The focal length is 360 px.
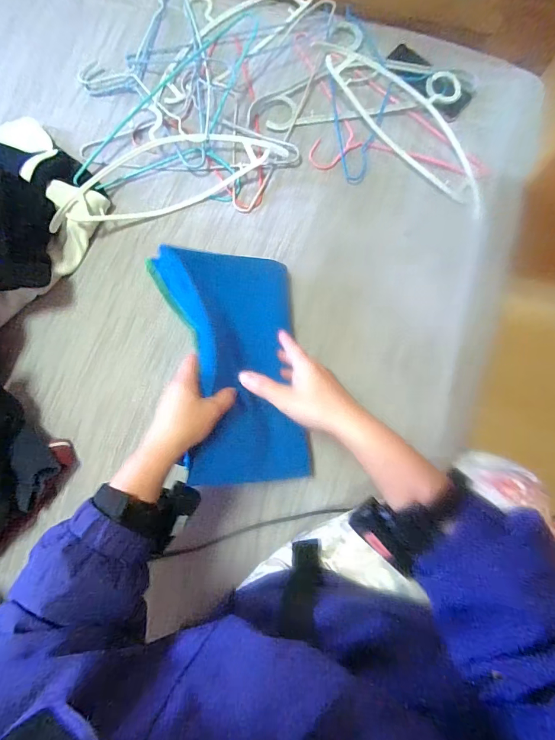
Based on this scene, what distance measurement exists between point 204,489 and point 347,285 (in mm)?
379

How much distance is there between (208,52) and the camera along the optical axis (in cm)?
65.4

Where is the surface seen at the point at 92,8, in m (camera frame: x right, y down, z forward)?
(-0.346, -0.674, 0.679)

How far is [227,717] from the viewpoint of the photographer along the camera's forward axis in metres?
0.211

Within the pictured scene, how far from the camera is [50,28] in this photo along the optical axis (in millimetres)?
673

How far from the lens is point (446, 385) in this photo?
580 mm

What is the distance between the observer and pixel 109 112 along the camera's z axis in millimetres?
642

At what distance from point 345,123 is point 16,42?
2.029 feet

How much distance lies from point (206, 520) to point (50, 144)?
0.678m

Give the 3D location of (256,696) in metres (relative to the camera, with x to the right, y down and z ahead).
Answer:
(-0.013, 0.201, 0.224)

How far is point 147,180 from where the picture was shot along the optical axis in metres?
0.623

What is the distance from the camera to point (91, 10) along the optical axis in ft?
2.228

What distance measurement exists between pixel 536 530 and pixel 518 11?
2.715ft

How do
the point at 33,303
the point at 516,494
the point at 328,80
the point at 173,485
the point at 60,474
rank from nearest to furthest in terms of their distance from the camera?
the point at 173,485, the point at 516,494, the point at 60,474, the point at 33,303, the point at 328,80

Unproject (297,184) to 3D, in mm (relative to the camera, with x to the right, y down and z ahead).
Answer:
(34, -312, 613)

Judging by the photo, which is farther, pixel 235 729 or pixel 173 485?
pixel 173 485

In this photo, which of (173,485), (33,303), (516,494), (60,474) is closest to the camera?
(173,485)

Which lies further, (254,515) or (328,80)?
(328,80)

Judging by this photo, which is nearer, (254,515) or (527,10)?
(254,515)

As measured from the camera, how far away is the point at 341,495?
528 mm

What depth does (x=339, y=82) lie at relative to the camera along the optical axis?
61.4 centimetres

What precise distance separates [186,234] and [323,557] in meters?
0.521

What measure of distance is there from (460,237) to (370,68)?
341 mm
